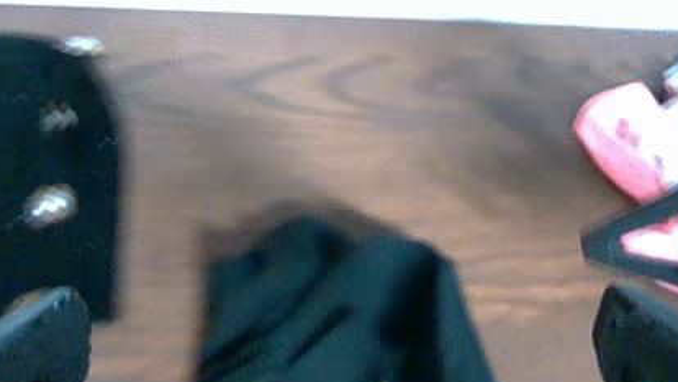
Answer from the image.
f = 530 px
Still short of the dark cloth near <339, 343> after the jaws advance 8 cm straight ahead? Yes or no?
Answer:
Yes
